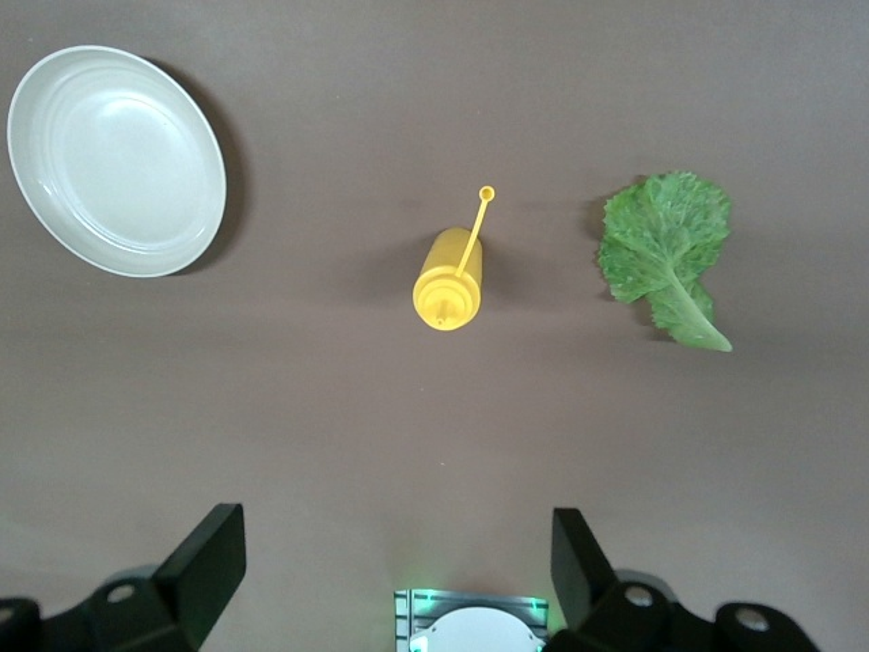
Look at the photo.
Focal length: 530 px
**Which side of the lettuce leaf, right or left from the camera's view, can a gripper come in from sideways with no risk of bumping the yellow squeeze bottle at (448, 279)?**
Right.

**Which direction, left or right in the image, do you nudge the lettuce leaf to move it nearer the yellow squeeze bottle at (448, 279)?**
Left.

